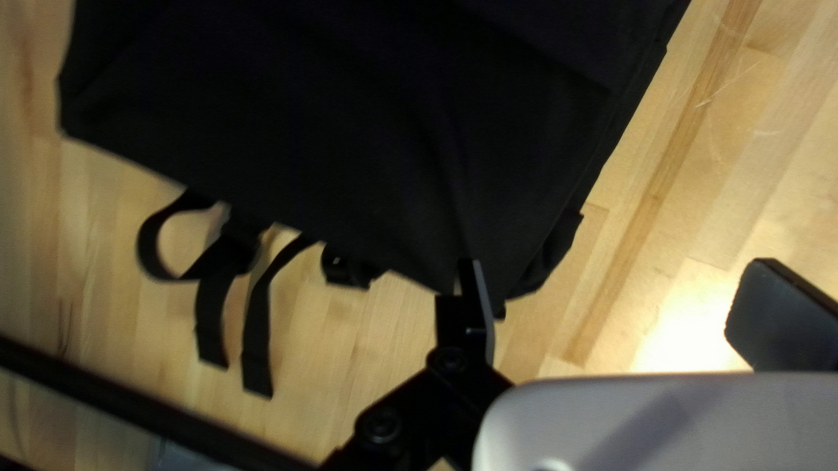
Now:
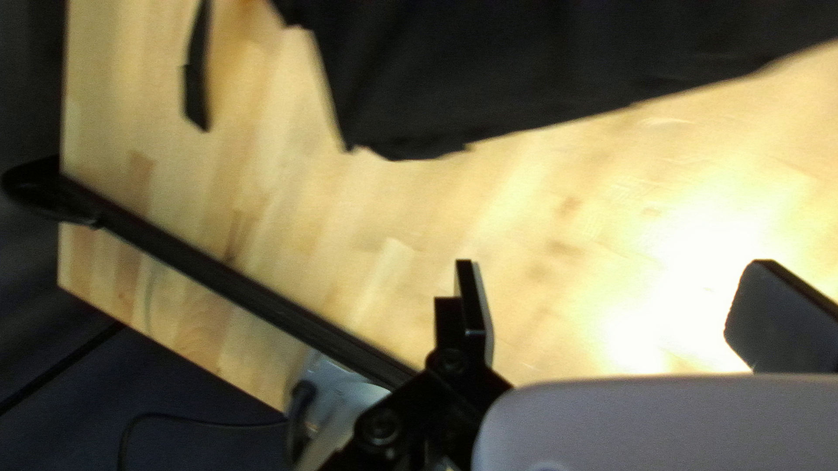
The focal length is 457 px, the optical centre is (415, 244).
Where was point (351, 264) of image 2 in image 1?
[172, 335]
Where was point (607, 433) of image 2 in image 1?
on the gripper
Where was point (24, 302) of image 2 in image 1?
out of view
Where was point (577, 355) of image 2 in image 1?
hidden
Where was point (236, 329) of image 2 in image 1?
[84, 430]
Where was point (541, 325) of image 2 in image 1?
[359, 364]
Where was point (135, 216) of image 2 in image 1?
out of view
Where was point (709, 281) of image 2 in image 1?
hidden
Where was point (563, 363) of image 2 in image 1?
hidden
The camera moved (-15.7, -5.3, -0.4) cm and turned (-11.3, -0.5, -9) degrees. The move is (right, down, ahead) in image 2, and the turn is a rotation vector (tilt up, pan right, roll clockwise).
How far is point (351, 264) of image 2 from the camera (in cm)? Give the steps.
In image 1: (172, 335)
Lens distortion: small
Corrected for the turn = (172, 335) rotated by (11.3, 0.5, 9) degrees = (176, 206)
Disparity in x = 176 − 351 = -175 px
Pixels from centre = 176 − 415 = -239 px
Depth = (focal length × move right − pixels from centre × move ahead) ÷ disparity = (457 × (-15.7) − (-239) × (-0.4)) ÷ (-175) = (-7174.9 − 95.6) ÷ (-175) = -7270.5 ÷ (-175) = 41.5 cm
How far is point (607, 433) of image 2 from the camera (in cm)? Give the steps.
In image 1: it moves with the camera, so can't triangulate
Estimated depth ≈ 7.0 cm
